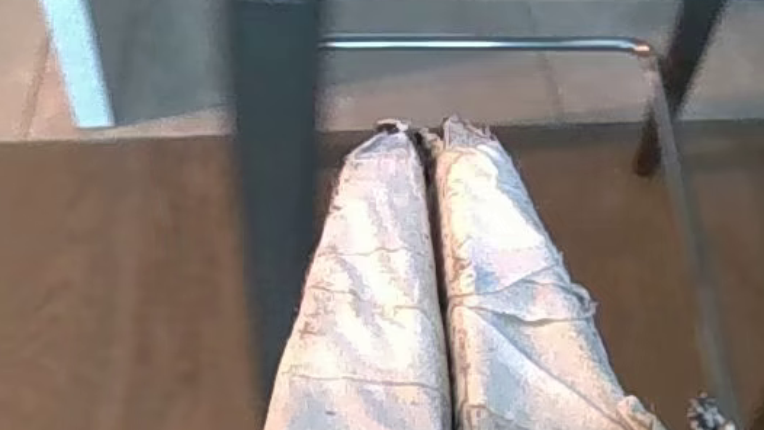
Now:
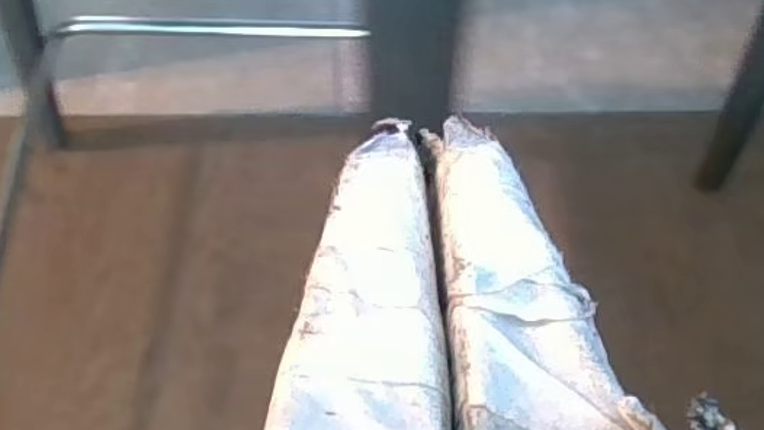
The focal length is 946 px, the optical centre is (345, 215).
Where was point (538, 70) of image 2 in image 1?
[744, 77]
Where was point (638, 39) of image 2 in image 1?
out of view
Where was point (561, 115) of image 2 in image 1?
out of view
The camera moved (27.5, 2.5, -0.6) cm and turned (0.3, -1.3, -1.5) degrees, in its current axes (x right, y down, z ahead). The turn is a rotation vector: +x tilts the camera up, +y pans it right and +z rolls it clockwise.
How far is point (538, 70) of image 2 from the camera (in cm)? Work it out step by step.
Match in image 1: (744, 77)
Lens distortion: small
Corrected for the turn = (744, 77) rotated by (-0.3, 1.3, 1.5) degrees = (773, 92)
Shift in x = 773 - 538 = 235 px
Pixels from centre = 773 - 345 = 428 px
Depth = (focal length * move right - pixels from centre * move ahead) / shift = (946 * 27.5 - 428 * (-0.6)) / 235 = (26015 - (-256.8)) / 235 = 26271.8 / 235 = 111.8 cm
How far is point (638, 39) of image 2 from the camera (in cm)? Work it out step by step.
Match in image 1: out of view, so can't triangulate
Depth ~ 114.6 cm
